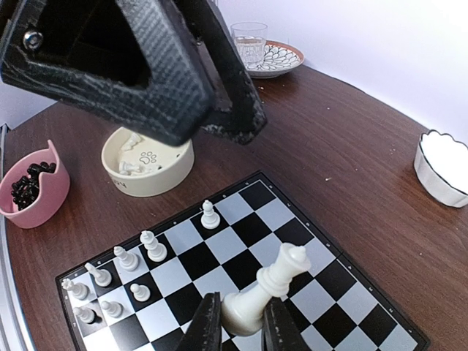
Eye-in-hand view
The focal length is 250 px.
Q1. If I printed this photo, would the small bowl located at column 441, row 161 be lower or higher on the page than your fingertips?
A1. The small bowl located at column 441, row 161 is higher in the photo.

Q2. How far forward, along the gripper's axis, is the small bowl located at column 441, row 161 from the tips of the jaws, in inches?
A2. 9.5 in forward.

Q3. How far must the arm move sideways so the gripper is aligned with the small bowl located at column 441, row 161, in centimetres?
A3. 34.1 cm to the right to line up with the small bowl located at column 441, row 161.

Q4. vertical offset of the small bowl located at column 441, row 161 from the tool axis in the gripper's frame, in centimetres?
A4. The up/down move of the end effector in its own frame that lines it up with the small bowl located at column 441, row 161 is 2.2 cm down.

